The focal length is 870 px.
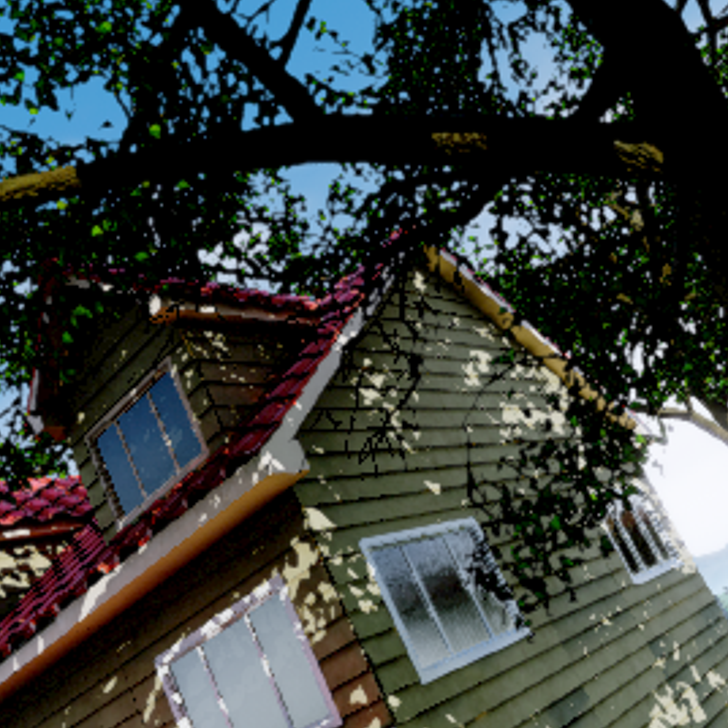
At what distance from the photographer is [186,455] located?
28.1ft

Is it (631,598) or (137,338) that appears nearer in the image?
(137,338)

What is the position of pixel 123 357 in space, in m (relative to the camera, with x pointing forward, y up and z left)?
(9.09, 0.00, 2.35)

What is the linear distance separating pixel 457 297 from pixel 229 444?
5.19 metres

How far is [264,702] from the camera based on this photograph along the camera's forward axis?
25.6 feet

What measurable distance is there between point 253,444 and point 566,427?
21.0 ft

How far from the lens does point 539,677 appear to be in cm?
848

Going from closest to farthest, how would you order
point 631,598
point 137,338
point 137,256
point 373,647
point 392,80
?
point 137,256, point 373,647, point 137,338, point 631,598, point 392,80

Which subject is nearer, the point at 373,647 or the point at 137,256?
the point at 137,256

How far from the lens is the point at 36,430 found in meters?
9.52

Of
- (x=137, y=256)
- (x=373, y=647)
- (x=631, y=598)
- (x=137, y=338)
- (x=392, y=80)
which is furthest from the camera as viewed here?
(x=392, y=80)

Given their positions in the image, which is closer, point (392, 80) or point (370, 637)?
point (370, 637)

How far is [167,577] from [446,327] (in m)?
4.94

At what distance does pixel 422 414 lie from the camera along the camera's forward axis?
983cm

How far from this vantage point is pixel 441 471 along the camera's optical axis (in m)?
9.45

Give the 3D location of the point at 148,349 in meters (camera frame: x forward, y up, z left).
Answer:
(8.88, 0.08, 2.06)

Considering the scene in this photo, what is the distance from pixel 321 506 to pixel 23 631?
3.74 m

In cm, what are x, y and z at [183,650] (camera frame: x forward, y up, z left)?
(843, -282, 171)

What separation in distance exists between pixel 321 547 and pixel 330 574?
0.25m

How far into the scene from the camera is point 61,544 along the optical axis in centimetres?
1225

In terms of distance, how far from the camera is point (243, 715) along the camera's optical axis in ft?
26.1

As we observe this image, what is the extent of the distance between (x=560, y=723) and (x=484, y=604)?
4.64ft

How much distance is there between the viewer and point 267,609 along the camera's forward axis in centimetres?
782
